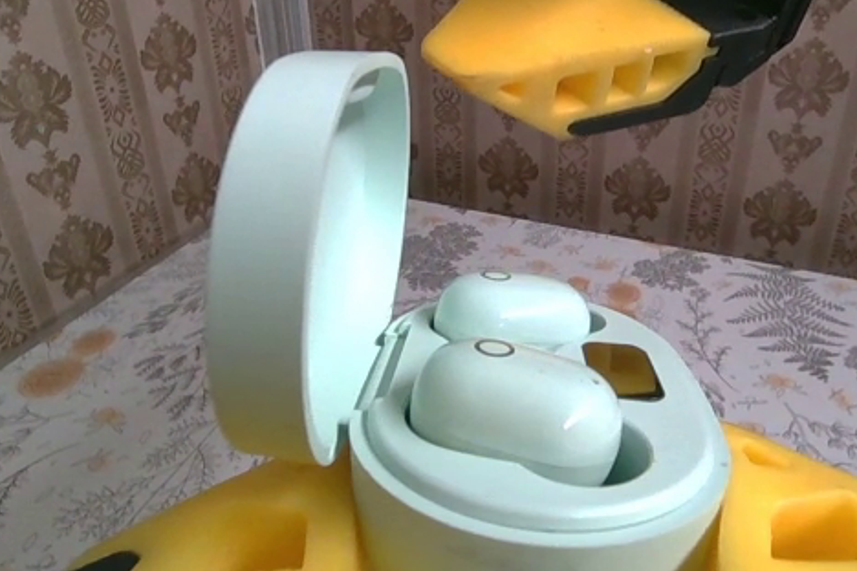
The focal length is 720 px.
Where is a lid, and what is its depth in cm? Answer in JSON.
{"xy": [314, 191], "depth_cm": 5.4}
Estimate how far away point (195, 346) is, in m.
0.528
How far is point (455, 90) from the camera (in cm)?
75.3
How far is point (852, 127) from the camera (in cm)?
63.6
